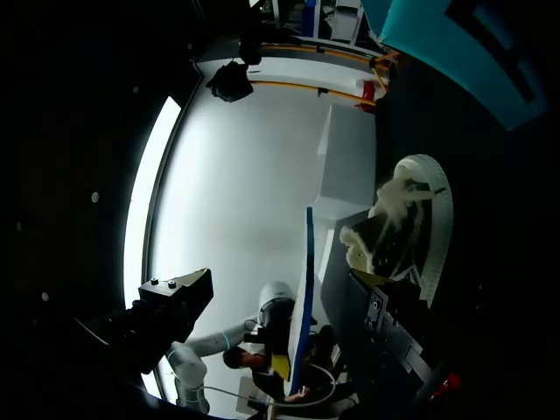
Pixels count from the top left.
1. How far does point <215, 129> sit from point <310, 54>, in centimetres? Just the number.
138.6
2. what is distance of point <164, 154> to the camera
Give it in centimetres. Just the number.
165.8
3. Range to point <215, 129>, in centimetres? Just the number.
183.1
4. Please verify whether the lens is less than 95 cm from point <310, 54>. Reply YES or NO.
NO.
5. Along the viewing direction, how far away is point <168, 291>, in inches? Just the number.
2.5
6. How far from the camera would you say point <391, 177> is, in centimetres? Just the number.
33.7
